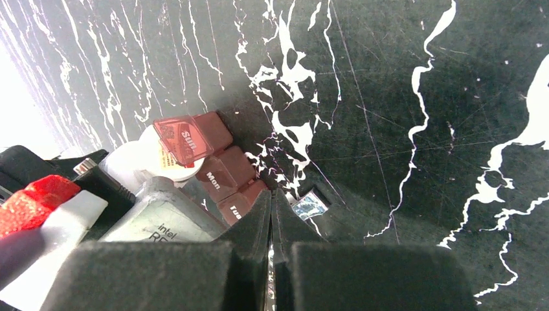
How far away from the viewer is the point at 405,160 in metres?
0.126

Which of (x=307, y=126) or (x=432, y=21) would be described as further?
(x=307, y=126)

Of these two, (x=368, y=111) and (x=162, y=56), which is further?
(x=162, y=56)

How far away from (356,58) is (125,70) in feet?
0.708

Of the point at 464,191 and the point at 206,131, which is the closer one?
the point at 464,191

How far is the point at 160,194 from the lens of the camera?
8.2cm

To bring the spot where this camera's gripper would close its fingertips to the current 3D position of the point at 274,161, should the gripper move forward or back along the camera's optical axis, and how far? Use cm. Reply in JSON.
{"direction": "forward", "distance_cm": 3.2}

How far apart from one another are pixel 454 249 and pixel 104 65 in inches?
12.39

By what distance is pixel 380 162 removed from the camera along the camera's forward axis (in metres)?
0.134

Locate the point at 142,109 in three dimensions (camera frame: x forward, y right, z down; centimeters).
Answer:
(26.2, -12.4, -4.6)

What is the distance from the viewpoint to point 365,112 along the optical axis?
0.127m

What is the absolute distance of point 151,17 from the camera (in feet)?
0.625

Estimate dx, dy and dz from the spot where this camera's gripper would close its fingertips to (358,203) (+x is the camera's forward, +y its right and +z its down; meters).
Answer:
(0.005, 0.048, 0.006)

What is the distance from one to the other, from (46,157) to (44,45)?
0.386 meters

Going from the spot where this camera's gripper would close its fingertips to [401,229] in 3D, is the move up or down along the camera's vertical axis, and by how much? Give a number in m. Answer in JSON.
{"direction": "down", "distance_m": 0.018}

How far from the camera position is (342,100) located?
131 mm

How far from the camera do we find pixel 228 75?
0.171 metres

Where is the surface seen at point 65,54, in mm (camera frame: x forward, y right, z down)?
(318, -241, -119)

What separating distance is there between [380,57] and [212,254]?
0.107 metres

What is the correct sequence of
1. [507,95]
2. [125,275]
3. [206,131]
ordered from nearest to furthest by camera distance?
[125,275] < [507,95] < [206,131]

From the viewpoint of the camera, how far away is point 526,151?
97 millimetres

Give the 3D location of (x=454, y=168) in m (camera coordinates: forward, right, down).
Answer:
(0.114, 0.074, 0.004)

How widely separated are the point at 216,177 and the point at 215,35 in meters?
0.089

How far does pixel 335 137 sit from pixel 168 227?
93 millimetres

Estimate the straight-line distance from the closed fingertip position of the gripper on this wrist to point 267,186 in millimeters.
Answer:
49

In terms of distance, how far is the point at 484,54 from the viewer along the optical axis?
9.2 cm

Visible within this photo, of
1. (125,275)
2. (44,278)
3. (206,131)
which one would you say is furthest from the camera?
(206,131)
